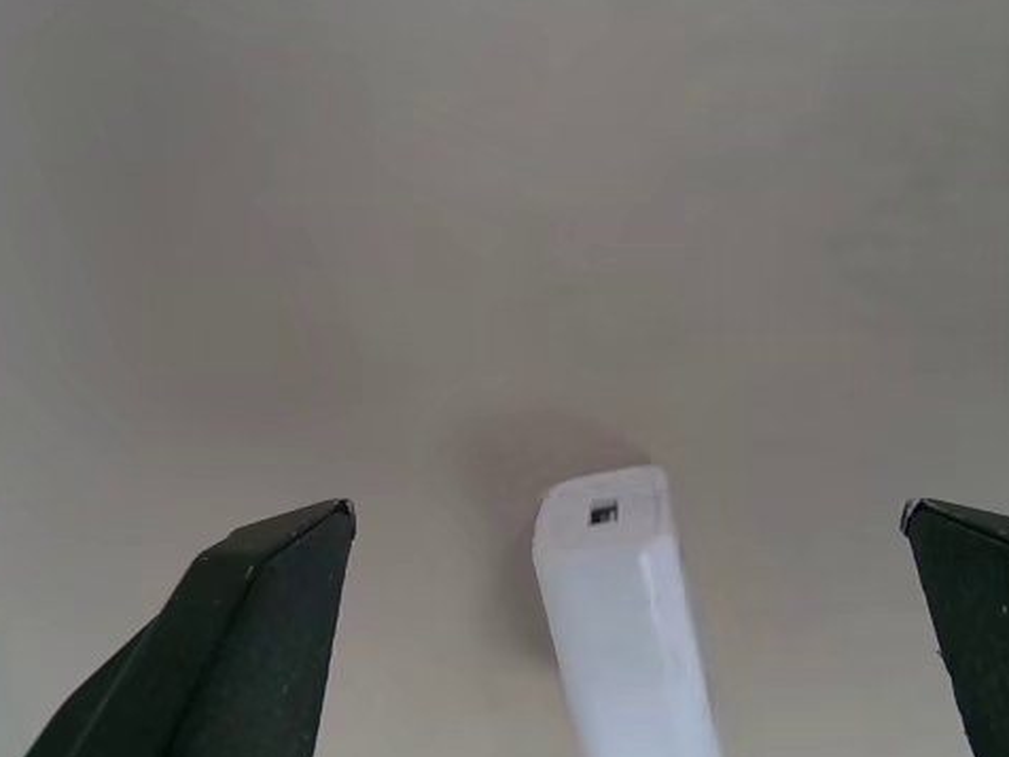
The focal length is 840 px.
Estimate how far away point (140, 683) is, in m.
0.063
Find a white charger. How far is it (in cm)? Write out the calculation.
Pixel: (628, 635)
Opposite edges: (555, 653), (695, 626)
Apparent size = sqrt((695 - 555)**2 + (653 - 626)**2) = 143 px
True size ~ 2.3 cm
Distance = focal length * true size / apparent size = 840 * 2.3 / 143 = 13.5 cm
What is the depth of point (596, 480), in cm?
15.2
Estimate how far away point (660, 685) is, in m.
0.134
